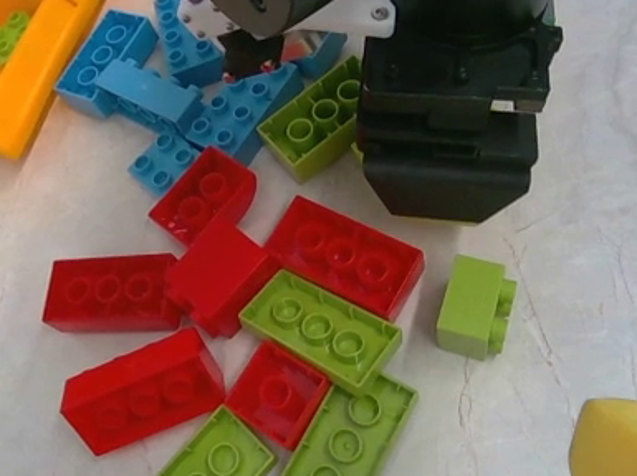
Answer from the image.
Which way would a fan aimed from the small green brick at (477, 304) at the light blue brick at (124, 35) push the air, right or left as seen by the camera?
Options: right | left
left
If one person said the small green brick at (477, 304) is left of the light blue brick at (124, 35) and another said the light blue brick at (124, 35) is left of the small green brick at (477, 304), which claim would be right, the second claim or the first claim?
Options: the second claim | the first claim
the second claim
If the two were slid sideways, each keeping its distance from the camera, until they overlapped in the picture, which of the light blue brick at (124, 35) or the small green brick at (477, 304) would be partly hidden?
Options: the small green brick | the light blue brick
the light blue brick
